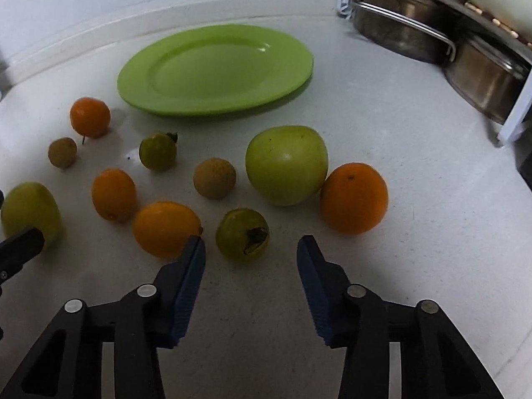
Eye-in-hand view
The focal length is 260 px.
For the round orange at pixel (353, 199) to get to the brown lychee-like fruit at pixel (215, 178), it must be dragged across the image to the left.
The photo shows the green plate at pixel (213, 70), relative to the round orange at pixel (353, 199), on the left.
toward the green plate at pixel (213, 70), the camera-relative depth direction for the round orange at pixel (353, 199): farther
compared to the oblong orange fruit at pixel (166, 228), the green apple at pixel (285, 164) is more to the right in this shot.
